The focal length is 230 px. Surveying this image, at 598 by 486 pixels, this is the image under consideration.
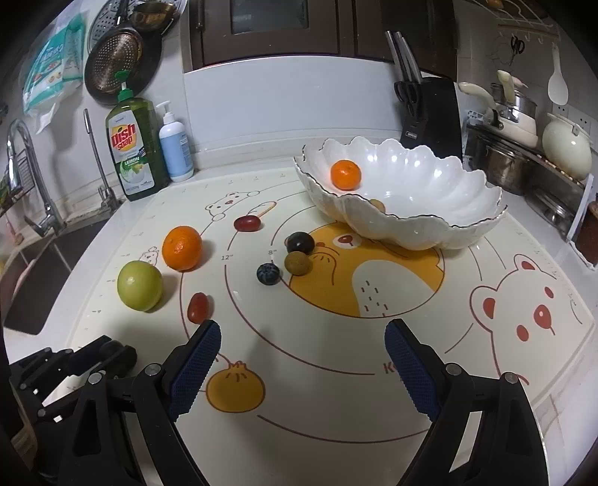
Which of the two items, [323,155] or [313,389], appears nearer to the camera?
[313,389]

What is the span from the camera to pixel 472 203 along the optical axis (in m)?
0.264

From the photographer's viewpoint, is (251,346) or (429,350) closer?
(429,350)

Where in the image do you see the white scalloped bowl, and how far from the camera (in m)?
[404, 209], 0.293 m

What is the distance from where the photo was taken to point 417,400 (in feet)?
0.223

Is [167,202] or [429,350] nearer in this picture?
[429,350]

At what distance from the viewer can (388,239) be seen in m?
0.220

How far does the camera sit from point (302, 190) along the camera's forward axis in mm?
363

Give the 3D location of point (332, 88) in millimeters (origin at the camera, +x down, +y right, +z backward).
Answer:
(-392, 69, -428)

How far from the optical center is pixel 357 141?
1.198ft

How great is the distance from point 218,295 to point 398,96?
54.9 cm

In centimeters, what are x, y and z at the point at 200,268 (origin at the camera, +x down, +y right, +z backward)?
(1.2, -10.9, -23.1)

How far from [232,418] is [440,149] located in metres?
0.608

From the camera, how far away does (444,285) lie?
19.9 cm

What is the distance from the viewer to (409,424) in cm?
11.0

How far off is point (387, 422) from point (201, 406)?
12.6cm

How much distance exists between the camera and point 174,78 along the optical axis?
0.341 metres

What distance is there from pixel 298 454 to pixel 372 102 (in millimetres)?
639
